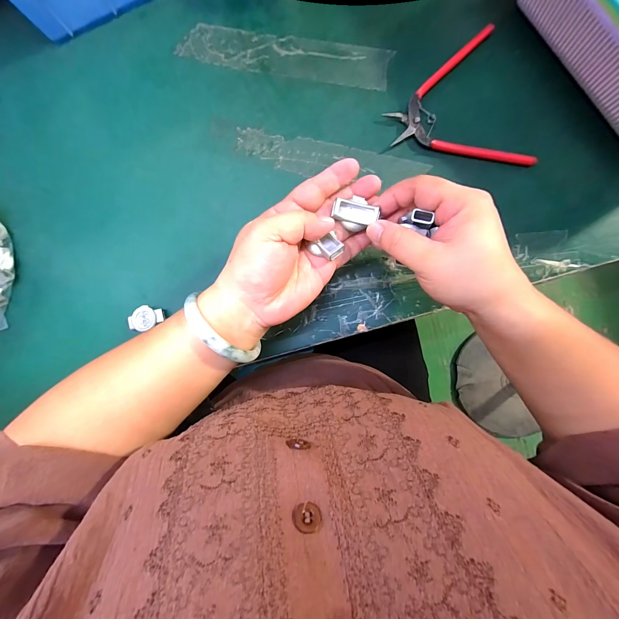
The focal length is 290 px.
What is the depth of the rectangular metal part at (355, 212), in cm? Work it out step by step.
Edge pixels: (331, 214), (380, 214)
Real span ≈ 3.9 cm
Span in the image = 380 - 331 = 49 px
Depth = focal length × real span / span in the image = 290 × 3.9 / 49 = 23.1 cm
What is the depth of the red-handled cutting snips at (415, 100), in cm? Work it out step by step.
Edge pixels: (383, 114), (536, 162)
Real span ≈ 16.1 cm
Span in the image = √((536 - 383)² + (162 - 114)²) = 160 px
Depth = focal length × real span / span in the image = 290 × 16.1 / 160 = 29.2 cm
